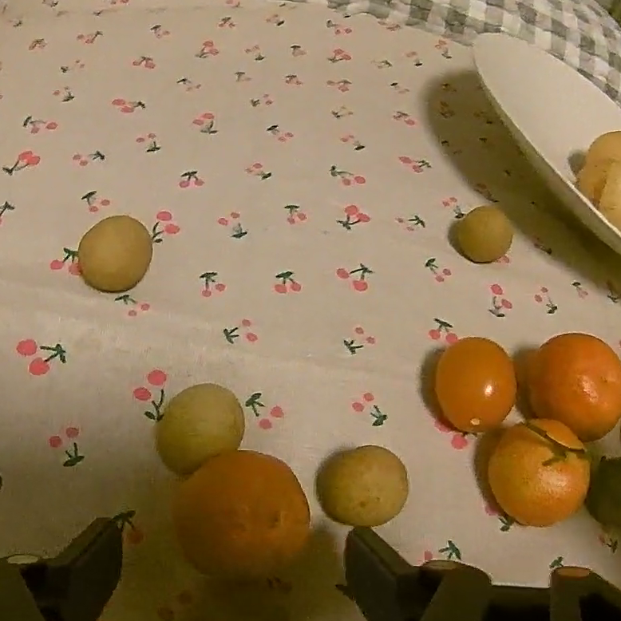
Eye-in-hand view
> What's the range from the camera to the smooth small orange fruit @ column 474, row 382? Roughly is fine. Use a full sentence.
The depth of the smooth small orange fruit @ column 474, row 382 is 20 centimetres.
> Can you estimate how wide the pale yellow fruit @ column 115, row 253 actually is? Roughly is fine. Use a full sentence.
To grasp the pale yellow fruit @ column 115, row 253, the gripper must open about 3 centimetres.
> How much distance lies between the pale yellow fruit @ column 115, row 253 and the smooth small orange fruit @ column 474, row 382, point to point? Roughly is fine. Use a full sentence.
The pale yellow fruit @ column 115, row 253 and the smooth small orange fruit @ column 474, row 382 are 13 centimetres apart.
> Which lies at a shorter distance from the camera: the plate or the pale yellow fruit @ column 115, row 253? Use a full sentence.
Measured from the camera, the closer of the plate and the pale yellow fruit @ column 115, row 253 is the pale yellow fruit.
